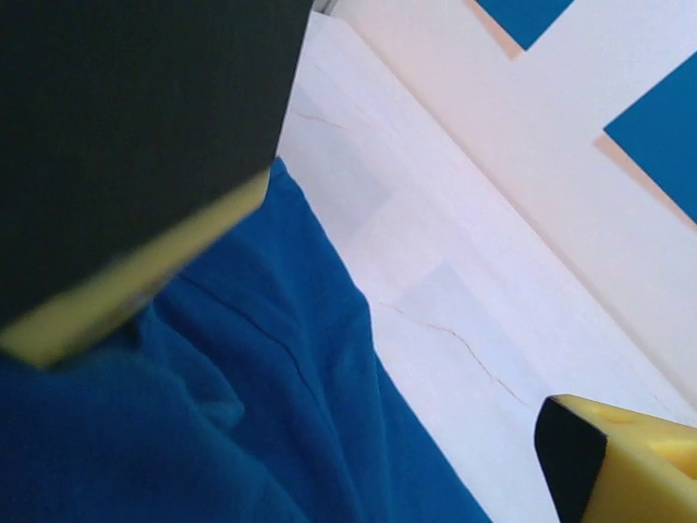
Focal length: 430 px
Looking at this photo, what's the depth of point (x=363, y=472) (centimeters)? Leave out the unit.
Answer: 16.7
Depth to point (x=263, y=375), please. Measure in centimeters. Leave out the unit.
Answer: 16.4
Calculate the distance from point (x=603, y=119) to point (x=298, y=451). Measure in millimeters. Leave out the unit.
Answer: 482
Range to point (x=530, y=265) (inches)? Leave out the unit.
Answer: 17.8
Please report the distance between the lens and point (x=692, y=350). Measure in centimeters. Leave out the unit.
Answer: 46.9
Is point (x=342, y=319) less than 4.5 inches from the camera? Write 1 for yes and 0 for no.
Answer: 0
